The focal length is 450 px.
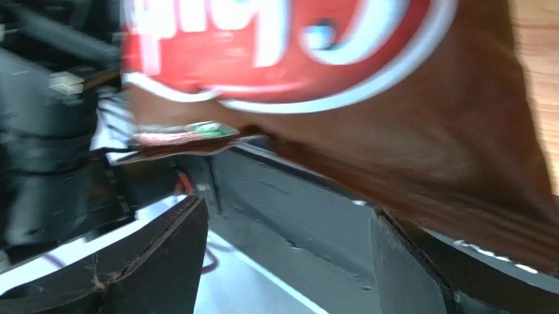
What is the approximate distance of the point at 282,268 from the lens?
40.0cm

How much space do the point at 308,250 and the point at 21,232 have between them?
0.648ft

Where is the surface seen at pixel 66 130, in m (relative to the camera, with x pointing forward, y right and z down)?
(0.222, -0.104, -0.013)

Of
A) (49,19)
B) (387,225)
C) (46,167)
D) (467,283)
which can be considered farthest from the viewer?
(46,167)

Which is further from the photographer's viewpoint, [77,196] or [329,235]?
[329,235]

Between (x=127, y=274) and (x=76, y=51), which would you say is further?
(x=76, y=51)

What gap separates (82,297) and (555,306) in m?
0.07

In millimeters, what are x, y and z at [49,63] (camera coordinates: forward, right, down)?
(200, -102, -41)

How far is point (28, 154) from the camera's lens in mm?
222

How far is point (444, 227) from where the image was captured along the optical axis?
11.2 cm

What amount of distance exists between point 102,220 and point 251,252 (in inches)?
5.84

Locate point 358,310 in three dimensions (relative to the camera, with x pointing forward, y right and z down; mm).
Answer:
(322, 57, 110)

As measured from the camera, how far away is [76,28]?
196 millimetres

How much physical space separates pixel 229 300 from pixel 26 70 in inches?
17.36

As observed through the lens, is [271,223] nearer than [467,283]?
No

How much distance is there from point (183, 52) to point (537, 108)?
134 mm

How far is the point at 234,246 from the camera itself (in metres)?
0.48

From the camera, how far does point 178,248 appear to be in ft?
0.38

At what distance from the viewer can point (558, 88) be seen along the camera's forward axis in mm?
161

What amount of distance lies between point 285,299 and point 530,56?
321 mm

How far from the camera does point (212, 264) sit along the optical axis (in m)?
0.57

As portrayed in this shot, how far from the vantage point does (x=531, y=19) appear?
6.29 inches

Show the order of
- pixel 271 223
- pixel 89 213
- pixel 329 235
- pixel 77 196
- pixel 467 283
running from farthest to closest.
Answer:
1. pixel 89 213
2. pixel 271 223
3. pixel 329 235
4. pixel 77 196
5. pixel 467 283
